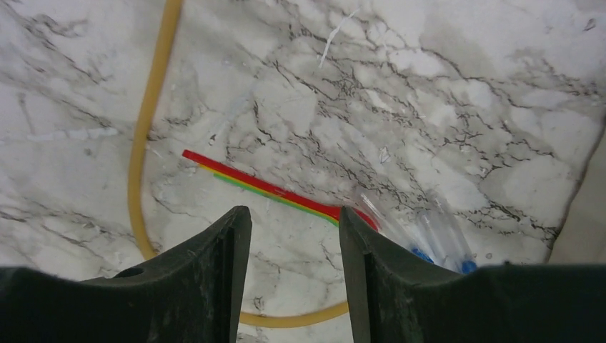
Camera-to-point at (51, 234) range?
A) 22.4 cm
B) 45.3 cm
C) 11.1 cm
A)
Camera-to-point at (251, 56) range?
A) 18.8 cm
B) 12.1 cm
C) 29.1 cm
A)
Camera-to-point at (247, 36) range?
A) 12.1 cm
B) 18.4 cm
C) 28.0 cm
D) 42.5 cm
B)
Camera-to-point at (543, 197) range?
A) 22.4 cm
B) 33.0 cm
A)
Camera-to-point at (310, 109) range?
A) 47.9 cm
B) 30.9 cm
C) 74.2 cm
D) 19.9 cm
D)
